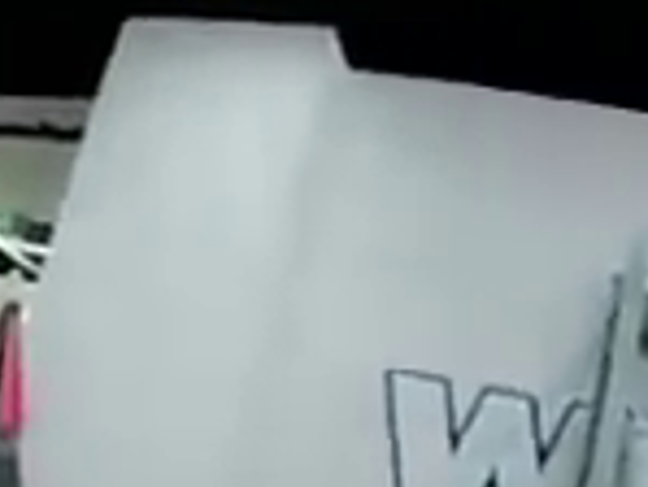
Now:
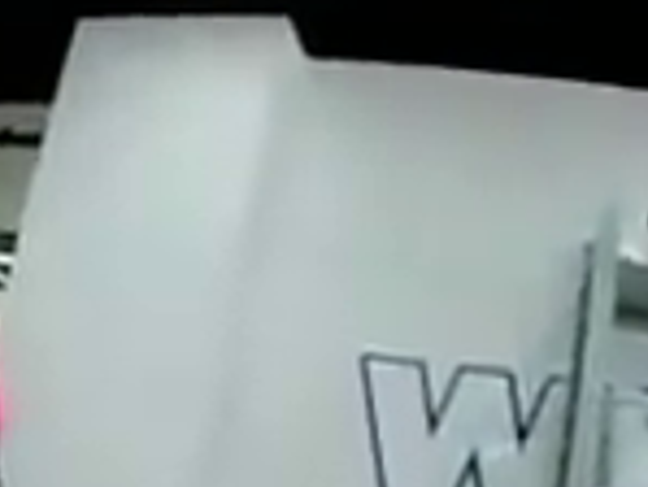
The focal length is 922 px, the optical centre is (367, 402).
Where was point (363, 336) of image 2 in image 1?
[389, 351]
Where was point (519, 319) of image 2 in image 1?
[545, 344]
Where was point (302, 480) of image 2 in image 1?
out of view
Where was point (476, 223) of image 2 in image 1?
[508, 245]
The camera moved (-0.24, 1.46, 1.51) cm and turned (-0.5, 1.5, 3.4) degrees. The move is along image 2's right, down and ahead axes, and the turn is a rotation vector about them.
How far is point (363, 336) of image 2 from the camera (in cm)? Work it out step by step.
In image 1: (389, 351)
Lens distortion: small
Corrected for the turn = (389, 351) rotated by (0.5, -1.5, -3.4) degrees = (362, 342)
Shift in y = 342 - 336 = 6 px, too small to triangulate
Depth by eye: about 264.0 cm
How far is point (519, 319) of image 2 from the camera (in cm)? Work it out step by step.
In image 1: (545, 344)
Lens distortion: small
Corrected for the turn = (545, 344) rotated by (0.5, -1.5, -3.4) degrees = (516, 327)
Shift in y = 327 - 319 = 8 px, too small to triangulate
Depth by eye: about 258.8 cm
